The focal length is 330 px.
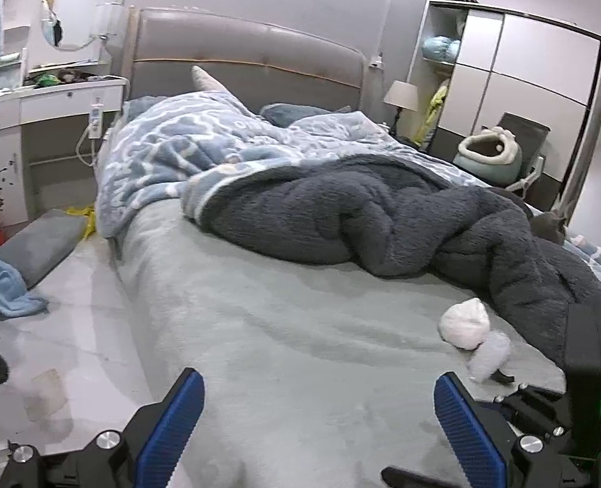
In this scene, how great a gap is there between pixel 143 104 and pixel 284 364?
4.121 ft

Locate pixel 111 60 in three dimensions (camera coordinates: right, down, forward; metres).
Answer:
(-0.932, -0.935, 1.253)

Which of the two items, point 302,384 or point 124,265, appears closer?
point 302,384

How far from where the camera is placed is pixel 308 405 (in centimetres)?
27.1

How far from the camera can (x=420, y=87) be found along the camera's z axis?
2.507m

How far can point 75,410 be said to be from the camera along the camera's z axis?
57.9cm

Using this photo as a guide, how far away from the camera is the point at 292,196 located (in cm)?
47.3

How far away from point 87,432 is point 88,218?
102.4 centimetres

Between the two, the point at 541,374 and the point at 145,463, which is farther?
the point at 541,374

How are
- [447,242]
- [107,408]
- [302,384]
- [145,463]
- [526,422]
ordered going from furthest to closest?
1. [107,408]
2. [447,242]
3. [302,384]
4. [526,422]
5. [145,463]

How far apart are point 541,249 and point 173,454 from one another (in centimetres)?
63.7

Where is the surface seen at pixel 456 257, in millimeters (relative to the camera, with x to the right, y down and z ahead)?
(248, 17, 484)

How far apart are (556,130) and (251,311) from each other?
2262mm

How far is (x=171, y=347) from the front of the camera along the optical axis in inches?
15.02

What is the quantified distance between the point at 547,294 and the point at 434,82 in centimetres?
277.2

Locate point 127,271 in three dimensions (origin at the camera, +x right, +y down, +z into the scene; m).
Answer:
(-0.387, 0.052, 0.665)

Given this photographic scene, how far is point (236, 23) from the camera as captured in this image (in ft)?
4.825

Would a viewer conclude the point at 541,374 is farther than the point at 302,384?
Yes

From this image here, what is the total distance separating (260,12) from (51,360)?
76.84 inches

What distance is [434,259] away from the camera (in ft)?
1.715

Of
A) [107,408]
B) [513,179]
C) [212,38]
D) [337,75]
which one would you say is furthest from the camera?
[337,75]

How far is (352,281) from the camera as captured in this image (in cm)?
46.8

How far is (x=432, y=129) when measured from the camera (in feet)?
8.089
